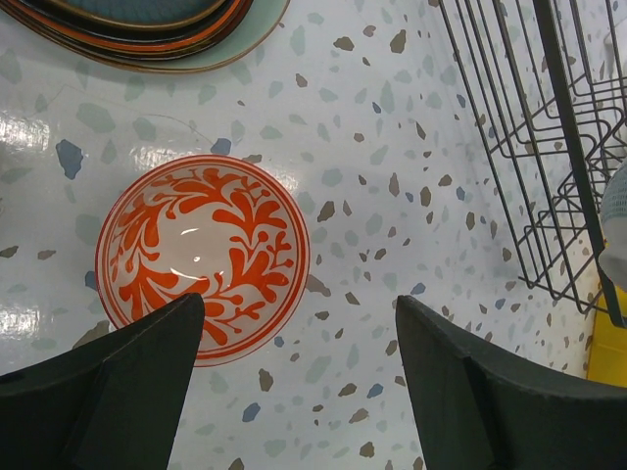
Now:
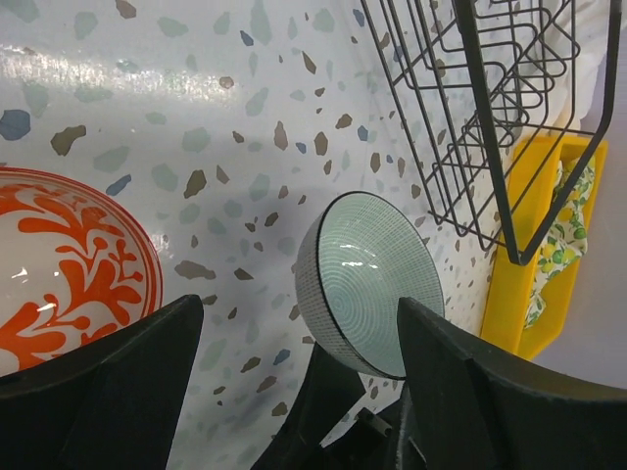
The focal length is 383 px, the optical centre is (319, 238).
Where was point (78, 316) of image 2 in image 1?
[235, 294]
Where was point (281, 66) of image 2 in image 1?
[399, 130]
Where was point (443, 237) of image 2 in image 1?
[534, 307]
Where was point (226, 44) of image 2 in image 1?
[362, 110]
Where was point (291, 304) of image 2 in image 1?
[389, 338]
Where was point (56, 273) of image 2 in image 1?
[225, 257]
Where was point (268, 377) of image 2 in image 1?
[361, 409]
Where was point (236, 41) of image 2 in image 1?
[369, 109]
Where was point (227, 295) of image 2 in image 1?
[337, 314]
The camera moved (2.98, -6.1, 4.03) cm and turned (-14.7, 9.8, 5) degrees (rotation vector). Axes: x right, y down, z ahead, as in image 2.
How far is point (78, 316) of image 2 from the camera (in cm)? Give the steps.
Match in image 1: (235, 294)
Lens distortion: small
Corrected for the turn = (235, 294) rotated by (14.7, -9.8, -5) degrees = (165, 206)
Shift in y = 206 − 316 = -110 px
Pixels from centre = 206 − 238 = -32 px
Depth = (focal length × move down − pixels from centre × move ahead) / shift = (383 × (-6.1) − (-32) × 4.03) / (-110) = (-2336.3 − (-128.96)) / (-110) = -2207.34 / (-110) = 20.1 cm
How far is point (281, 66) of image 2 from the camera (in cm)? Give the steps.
Match in image 1: (399, 130)
Lens distortion: small
Corrected for the turn = (399, 130) rotated by (14.7, -9.8, -5) degrees = (322, 12)
Shift in y = 12 − 66 = -54 px
Pixels from centre = 12 − 238 = -226 px
Depth = (focal length × move down − pixels from centre × move ahead) / shift = (383 × (-6.1) − (-226) × 4.03) / (-54) = (-2336.3 − (-910.78)) / (-54) = -1425.52 / (-54) = 26.4 cm
